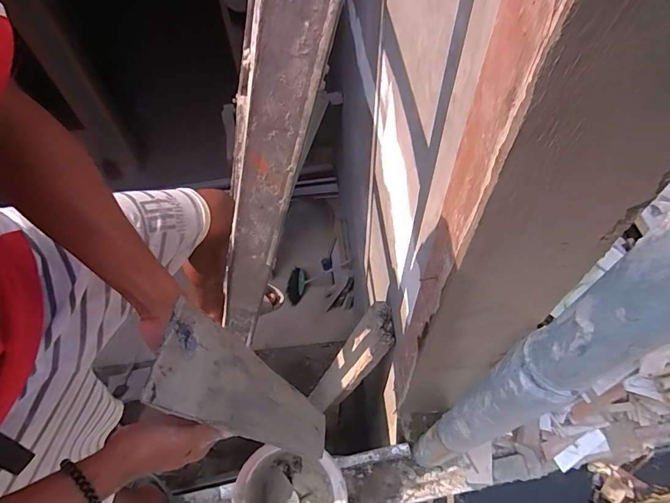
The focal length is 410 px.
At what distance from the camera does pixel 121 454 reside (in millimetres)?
394

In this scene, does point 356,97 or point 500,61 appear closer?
point 500,61

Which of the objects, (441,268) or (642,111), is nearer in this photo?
(642,111)

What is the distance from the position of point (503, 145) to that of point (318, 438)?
16.85 inches

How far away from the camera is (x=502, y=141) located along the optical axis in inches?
12.84

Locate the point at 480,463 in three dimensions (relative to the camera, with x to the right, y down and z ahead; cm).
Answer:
(84.2, 122.8, 236.3)

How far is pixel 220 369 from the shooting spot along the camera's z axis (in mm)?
418

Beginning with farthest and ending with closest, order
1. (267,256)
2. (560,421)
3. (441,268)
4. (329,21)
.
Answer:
1. (560,421)
2. (267,256)
3. (441,268)
4. (329,21)

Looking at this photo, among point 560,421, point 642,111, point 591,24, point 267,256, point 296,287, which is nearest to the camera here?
point 591,24

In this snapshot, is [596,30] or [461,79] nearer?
[596,30]

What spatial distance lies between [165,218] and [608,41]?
554 millimetres

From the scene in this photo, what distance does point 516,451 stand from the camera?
2.317 meters

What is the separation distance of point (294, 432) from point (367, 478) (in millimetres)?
626

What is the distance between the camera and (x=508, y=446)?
7.640 ft

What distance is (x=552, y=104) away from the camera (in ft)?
0.910

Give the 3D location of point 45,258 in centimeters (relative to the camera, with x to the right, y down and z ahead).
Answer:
(-35.4, 0.9, 49.8)

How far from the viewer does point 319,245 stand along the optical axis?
9.765 ft

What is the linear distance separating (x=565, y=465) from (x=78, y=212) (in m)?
2.728

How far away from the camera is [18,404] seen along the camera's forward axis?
0.473 meters

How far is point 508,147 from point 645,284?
13.2 cm

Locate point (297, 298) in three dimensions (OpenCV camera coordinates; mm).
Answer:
(-267, 332, 2893)

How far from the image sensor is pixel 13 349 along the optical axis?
1.467 feet

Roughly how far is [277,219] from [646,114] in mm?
456
